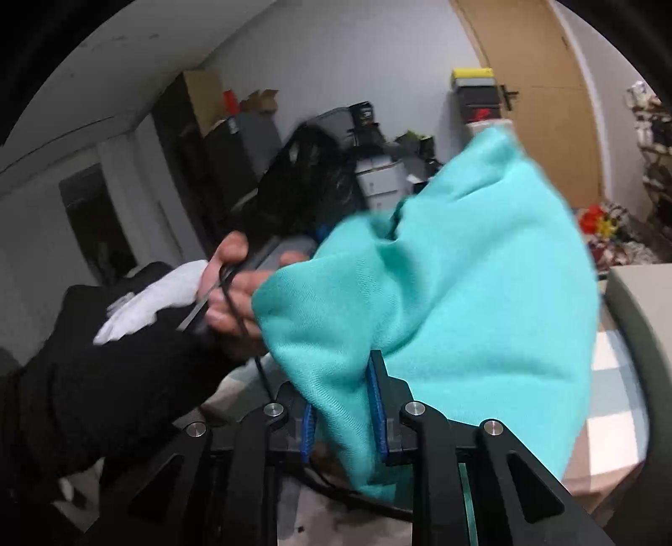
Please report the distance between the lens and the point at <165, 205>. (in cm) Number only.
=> 219.1
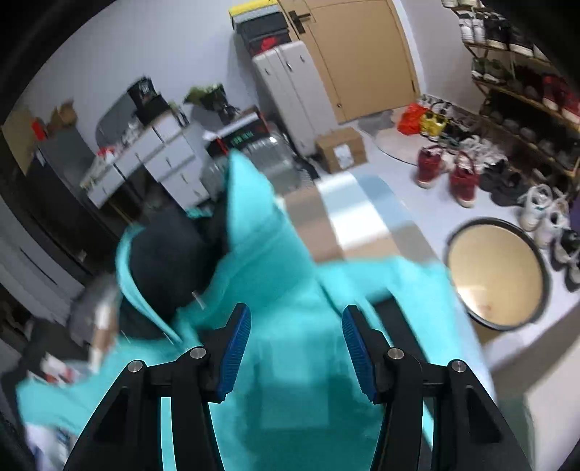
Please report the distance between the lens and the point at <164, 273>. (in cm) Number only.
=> 19.9
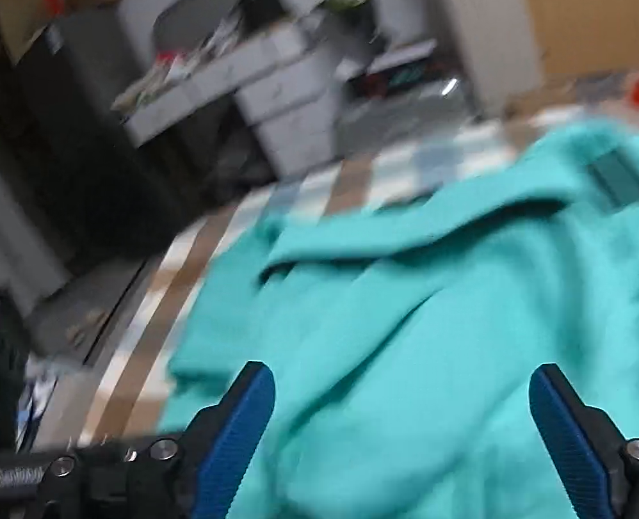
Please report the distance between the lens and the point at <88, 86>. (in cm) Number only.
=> 146.8
